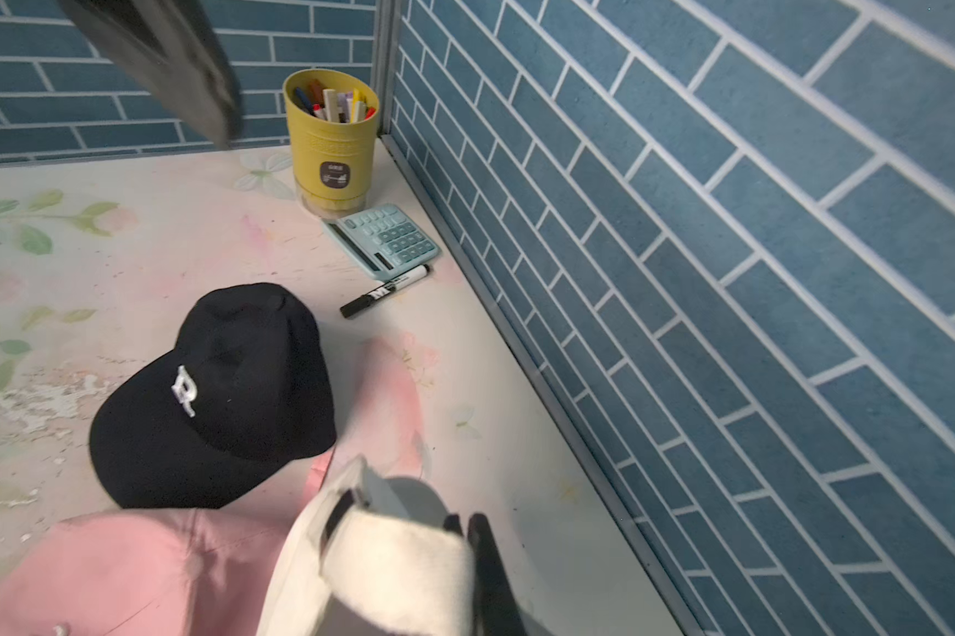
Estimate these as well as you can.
How wide is the yellow pen cup where the fingers would close on it?

4.5 inches

how far is the marker at pixel (386,291) from the calculator at pixel (382,239) in real life

3.4 inches

what depth is the calculator at

22.3 inches

